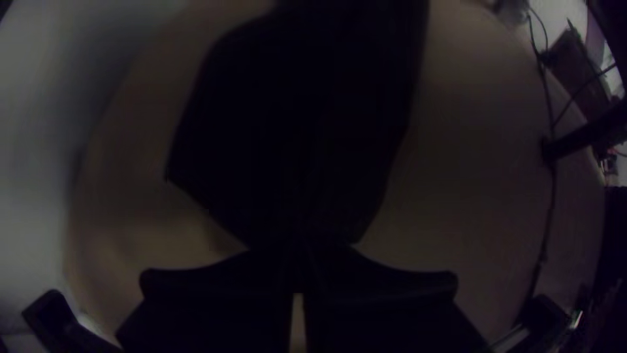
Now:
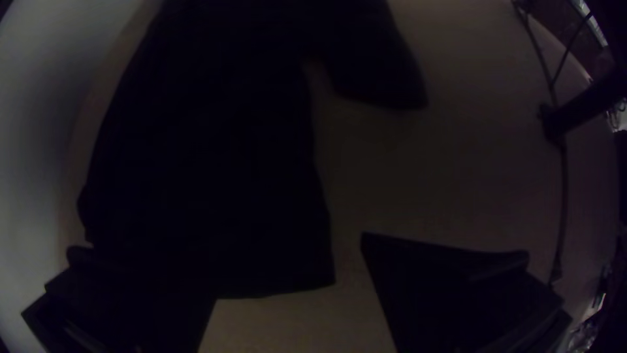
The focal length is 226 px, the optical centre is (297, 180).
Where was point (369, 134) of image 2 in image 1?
[431, 124]
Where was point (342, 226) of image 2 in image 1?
[410, 179]
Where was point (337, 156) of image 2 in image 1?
[411, 132]
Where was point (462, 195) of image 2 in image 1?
[483, 178]
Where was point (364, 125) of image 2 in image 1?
[428, 117]
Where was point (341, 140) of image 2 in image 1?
[414, 123]
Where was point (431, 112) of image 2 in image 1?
[468, 120]
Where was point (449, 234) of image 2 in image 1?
[474, 201]
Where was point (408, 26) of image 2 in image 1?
[460, 60]
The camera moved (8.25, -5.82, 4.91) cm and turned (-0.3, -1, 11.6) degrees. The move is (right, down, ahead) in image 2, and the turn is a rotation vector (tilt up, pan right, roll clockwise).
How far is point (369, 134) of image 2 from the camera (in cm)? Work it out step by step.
Same point in image 1: (431, 124)
Lens distortion: too large to triangulate
Depth ≈ 16.1 cm
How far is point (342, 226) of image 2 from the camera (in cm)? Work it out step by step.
Same point in image 1: (410, 179)
Lens distortion: too large to triangulate
Depth ≈ 15.5 cm
